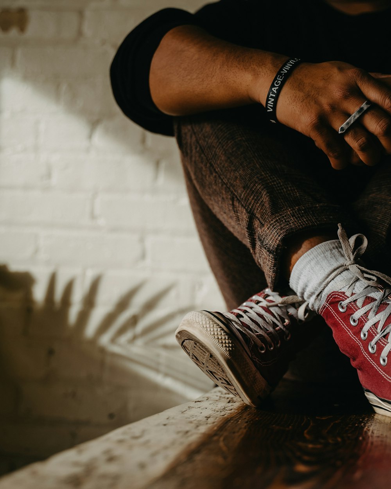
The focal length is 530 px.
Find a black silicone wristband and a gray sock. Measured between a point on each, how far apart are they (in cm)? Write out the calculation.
Black silicone wristband: pixel (279, 86), depth ~ 63.2 cm
Gray sock: pixel (320, 274), depth ~ 59.5 cm
Difference across the image ~ 22.6 cm
Depth difference = 63.2 - 59.5 = 3.7 cm
Straight-line distance = sqrt(difference across the image**2 + depth difference**2) = sqrt(22.6**2 + 3.7**2) = 22.9 cm
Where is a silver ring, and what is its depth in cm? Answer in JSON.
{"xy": [355, 117], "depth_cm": 59.6}
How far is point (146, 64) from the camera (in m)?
0.726
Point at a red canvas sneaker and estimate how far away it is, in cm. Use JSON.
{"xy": [244, 343], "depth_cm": 58.0}
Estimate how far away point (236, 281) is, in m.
0.795
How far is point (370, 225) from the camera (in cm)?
65.8
